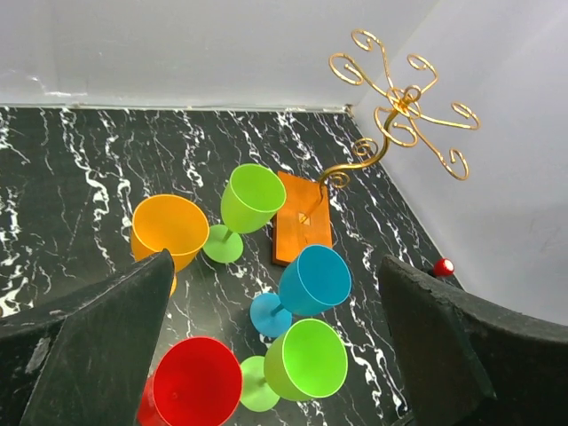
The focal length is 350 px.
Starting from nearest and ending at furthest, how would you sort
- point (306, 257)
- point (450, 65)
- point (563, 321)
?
1. point (306, 257)
2. point (563, 321)
3. point (450, 65)

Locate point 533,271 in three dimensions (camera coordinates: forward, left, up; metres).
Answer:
(0.731, -0.546, -0.119)

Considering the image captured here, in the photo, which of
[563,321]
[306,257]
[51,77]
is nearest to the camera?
[306,257]

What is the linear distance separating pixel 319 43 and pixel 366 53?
6.46 inches

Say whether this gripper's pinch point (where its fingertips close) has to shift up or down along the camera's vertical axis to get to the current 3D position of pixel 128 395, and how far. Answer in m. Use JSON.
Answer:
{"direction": "down", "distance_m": 0.037}

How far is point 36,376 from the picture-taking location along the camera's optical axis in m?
0.07

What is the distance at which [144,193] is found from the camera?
0.59 meters

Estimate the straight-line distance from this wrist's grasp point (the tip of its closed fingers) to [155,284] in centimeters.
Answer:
4.8

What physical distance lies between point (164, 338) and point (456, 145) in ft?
2.50

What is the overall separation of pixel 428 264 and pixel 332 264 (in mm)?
422

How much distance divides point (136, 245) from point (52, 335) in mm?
329

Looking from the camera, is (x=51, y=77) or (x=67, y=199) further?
(x=51, y=77)

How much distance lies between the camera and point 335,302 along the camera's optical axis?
0.46m

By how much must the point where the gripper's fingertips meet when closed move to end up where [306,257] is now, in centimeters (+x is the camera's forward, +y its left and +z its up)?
(33.5, -4.2, -4.0)

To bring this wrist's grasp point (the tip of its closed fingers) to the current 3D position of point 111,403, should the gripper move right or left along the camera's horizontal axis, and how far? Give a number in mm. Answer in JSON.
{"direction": "left", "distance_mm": 44}

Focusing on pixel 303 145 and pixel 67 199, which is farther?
pixel 303 145

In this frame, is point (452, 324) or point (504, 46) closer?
point (452, 324)

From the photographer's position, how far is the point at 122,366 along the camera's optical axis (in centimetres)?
10.3

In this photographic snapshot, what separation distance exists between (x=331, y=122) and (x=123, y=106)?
53.7 cm

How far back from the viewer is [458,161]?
0.83m

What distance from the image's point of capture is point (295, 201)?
706 mm

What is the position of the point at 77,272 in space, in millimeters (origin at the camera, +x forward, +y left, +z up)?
(479, 278, -80)

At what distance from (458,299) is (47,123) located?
0.69 meters

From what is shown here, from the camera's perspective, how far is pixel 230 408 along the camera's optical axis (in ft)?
1.08

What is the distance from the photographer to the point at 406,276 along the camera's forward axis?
11.5cm

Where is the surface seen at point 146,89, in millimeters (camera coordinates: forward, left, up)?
(700, 264, 256)

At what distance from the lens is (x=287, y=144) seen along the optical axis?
0.83 meters
